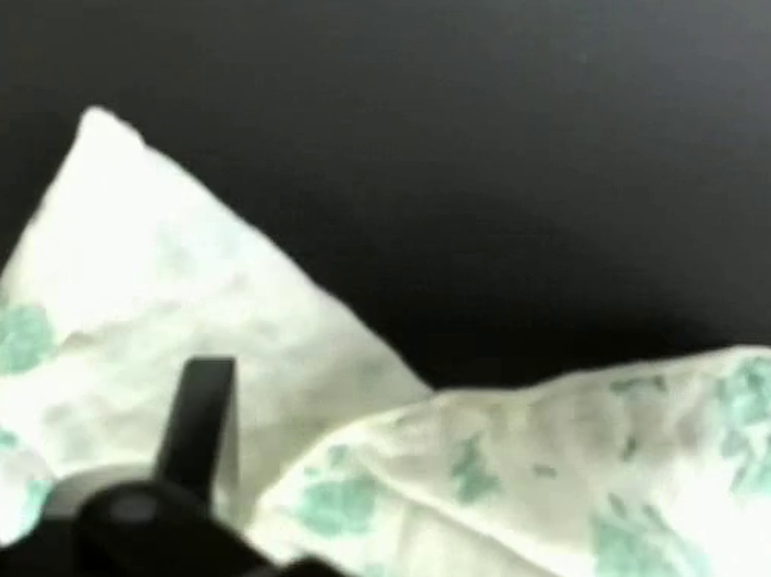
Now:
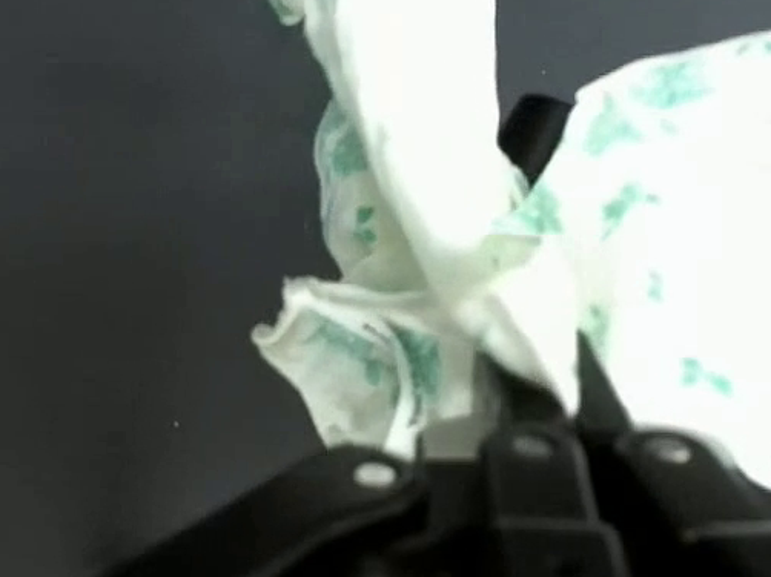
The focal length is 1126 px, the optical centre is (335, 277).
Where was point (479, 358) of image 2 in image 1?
moved
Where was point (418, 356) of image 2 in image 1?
moved
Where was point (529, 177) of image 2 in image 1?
moved
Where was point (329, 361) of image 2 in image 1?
moved
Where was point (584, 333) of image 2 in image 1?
moved
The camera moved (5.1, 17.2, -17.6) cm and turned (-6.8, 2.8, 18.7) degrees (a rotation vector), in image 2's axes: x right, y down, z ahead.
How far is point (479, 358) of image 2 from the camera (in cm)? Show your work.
Same point in image 1: it moved, so can't triangulate
Depth by eye ≈ 16.0 cm
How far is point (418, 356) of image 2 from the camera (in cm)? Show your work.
Same point in image 1: it moved, so can't triangulate
Depth by eye ≈ 17.1 cm
